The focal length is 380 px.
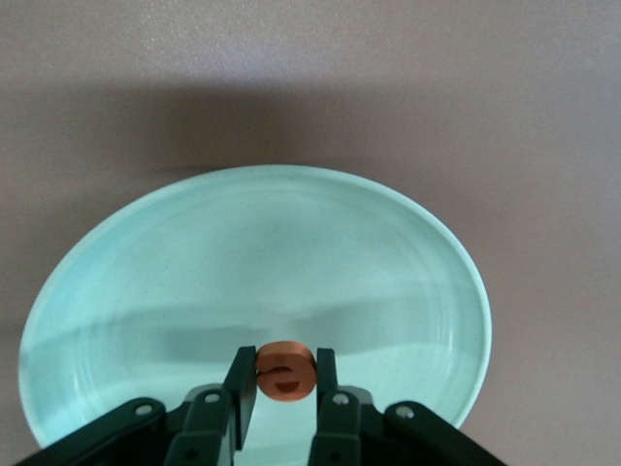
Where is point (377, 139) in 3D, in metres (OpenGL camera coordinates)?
(0.027, 0.039, -0.153)

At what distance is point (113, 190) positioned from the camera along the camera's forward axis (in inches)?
5.77

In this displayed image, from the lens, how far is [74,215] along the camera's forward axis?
0.148m

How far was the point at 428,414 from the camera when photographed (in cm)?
10.9

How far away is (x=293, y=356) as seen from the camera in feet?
0.475

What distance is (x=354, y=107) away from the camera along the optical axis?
14.7 centimetres

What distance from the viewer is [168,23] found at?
0.422 ft

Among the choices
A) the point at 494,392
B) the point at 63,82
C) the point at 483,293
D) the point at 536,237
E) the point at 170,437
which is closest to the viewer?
the point at 170,437

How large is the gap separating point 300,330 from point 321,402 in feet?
0.206

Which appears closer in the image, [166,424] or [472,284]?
[166,424]

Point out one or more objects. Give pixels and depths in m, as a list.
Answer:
- green plate [291, 251]: 0.163 m

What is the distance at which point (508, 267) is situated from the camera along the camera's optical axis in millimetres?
184

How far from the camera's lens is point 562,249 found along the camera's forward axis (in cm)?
18.5

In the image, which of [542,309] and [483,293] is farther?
[542,309]

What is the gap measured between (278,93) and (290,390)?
0.384 feet

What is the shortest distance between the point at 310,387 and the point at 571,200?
147 mm

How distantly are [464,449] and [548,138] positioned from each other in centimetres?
13.5

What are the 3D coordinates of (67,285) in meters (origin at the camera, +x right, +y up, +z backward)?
(-0.090, -0.019, -0.137)
